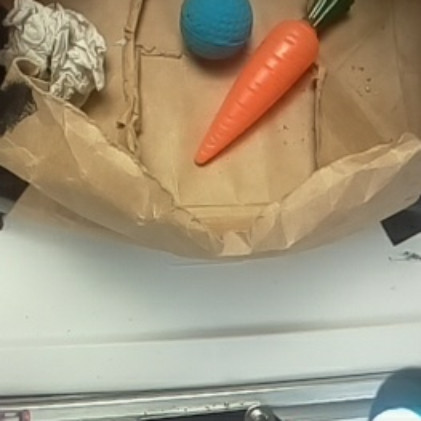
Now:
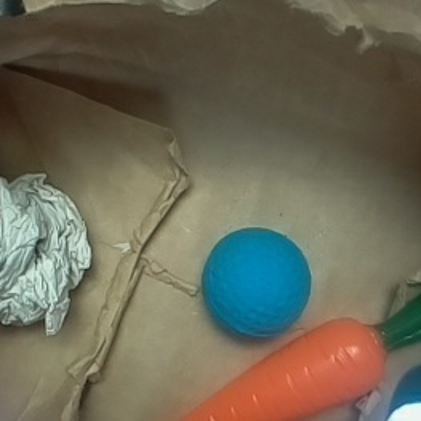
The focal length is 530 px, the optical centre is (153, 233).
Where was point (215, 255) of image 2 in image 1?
[185, 10]
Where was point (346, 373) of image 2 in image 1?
[299, 47]
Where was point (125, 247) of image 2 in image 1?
[122, 41]
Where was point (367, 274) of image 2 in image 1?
[285, 1]
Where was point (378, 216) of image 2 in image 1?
out of view
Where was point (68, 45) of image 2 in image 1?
out of view
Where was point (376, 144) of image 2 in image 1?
out of view
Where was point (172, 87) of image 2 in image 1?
out of view
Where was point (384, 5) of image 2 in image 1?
out of view
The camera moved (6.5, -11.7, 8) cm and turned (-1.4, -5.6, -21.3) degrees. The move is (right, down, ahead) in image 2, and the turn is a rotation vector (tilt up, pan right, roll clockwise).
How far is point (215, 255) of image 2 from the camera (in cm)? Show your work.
Match in image 1: (185, 10)
Lens distortion: small
With the camera's turn undone = (185, 10) rotated by (1.4, 5.6, 21.3) degrees = (321, 28)
Disparity in y = 28 - 255 = -227 px
Pixels from centre = 28 - 233 = -205 px
Depth = (focal length * move down - pixels from centre * move ahead) / disparity = (530 * (-11.7) - (-205) * 8) / (-227) = (-6201 - (-1640)) / (-227) = -4561 / (-227) = 20.1 cm
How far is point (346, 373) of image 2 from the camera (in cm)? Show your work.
Match in image 1: (299, 47)
Lens distortion: small
With the camera's turn undone = (299, 47) rotated by (1.4, 5.6, 21.3) degrees = (420, 104)
Disparity in y = 104 - 373 = -269 px
Pixels from centre = 104 - 233 = -129 px
Depth = (focal length * move down - pixels from centre * move ahead) / disparity = (530 * (-11.7) - (-129) * 8) / (-269) = (-6201 - (-1032)) / (-269) = -5169 / (-269) = 19.2 cm
